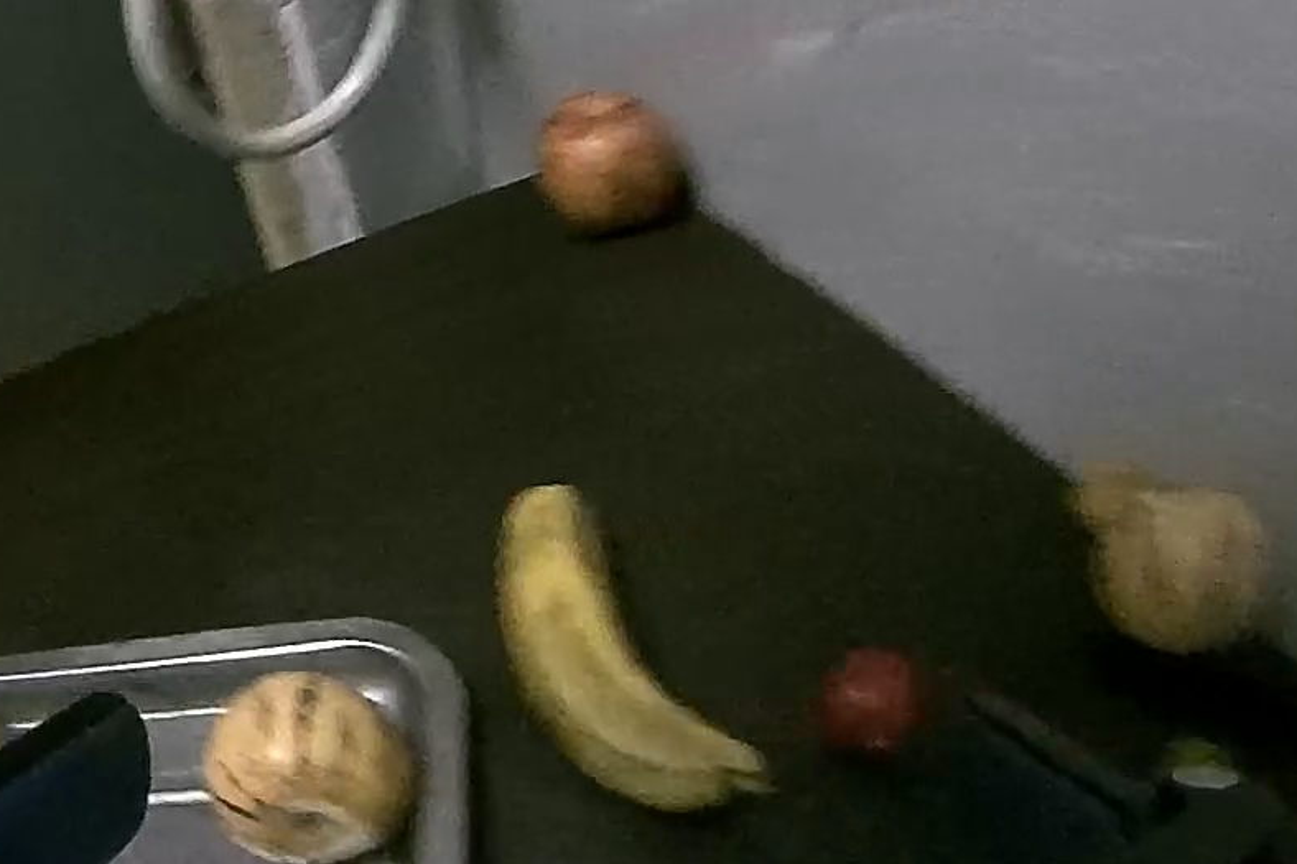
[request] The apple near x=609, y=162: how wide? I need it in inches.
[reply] 2.6 in, roughly.
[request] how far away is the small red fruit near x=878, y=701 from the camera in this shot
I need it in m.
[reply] 0.310 m.
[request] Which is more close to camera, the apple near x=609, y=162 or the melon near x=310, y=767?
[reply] The melon, it seems.
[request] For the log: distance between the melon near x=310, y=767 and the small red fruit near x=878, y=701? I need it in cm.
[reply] Best guess: 14.7 cm.
